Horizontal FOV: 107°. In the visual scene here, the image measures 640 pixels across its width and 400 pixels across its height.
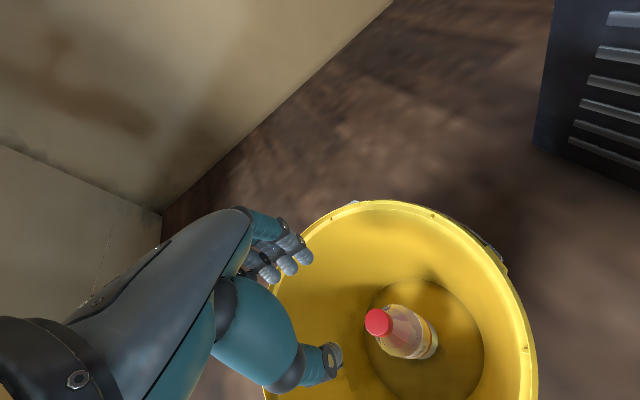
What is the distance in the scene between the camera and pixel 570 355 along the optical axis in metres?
0.334

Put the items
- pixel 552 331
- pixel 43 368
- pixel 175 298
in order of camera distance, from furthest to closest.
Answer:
pixel 552 331, pixel 175 298, pixel 43 368

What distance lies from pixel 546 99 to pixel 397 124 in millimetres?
363

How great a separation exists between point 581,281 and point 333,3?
1229 millimetres

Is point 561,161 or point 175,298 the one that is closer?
point 175,298

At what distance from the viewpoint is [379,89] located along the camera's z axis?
85.2 centimetres

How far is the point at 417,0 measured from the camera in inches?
40.03

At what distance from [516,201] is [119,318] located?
1.919ft

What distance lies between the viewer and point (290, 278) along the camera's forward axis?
353 millimetres

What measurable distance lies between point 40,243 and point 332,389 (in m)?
1.011

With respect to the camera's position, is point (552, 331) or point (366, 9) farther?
point (366, 9)

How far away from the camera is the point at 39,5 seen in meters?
0.741

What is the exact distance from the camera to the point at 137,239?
1.066m

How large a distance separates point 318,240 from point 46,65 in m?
1.165

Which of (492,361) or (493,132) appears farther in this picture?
(493,132)

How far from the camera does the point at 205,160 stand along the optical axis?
1.237m

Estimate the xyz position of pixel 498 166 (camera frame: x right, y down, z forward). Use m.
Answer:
(0.378, -0.071, 0.509)

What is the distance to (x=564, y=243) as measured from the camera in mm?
395

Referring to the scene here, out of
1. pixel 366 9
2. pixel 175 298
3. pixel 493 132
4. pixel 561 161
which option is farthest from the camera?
pixel 366 9

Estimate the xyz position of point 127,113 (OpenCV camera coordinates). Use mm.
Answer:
(-794, -357, 991)

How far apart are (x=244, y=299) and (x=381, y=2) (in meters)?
1.426

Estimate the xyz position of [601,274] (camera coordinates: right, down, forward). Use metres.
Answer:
(0.417, 0.110, 0.356)

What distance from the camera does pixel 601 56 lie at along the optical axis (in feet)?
0.954
